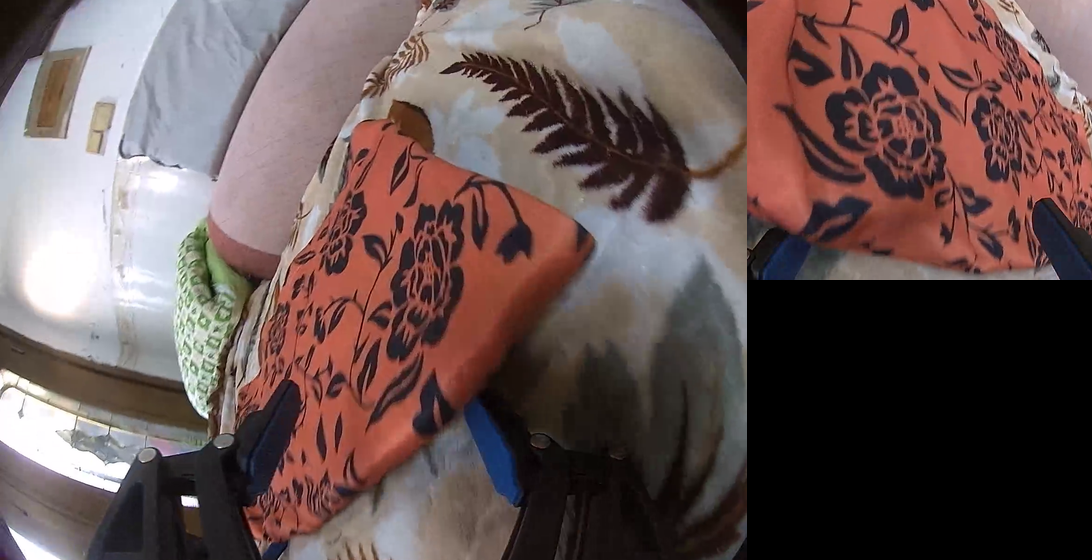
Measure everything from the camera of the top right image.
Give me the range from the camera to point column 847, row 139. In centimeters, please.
11.2 cm
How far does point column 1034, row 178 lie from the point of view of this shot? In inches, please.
9.1 in
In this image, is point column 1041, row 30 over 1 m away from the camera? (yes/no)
no
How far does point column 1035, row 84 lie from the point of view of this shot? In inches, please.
11.9 in
